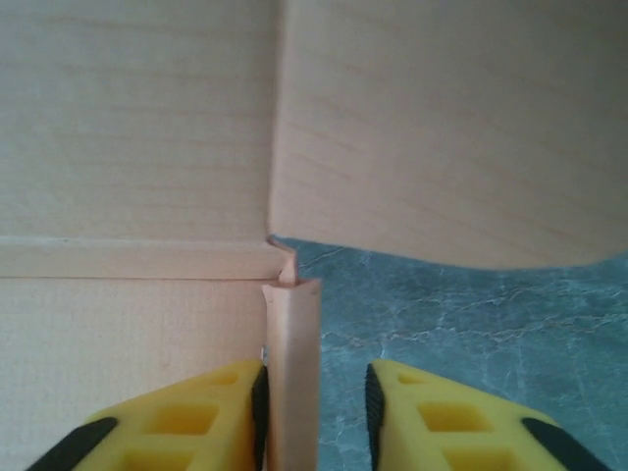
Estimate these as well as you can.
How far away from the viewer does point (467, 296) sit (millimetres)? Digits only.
211
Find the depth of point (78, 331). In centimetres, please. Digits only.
9.4
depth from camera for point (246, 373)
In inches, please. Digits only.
3.2
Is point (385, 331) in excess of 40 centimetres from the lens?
no
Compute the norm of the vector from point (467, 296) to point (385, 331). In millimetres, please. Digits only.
50
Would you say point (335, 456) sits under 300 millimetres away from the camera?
yes
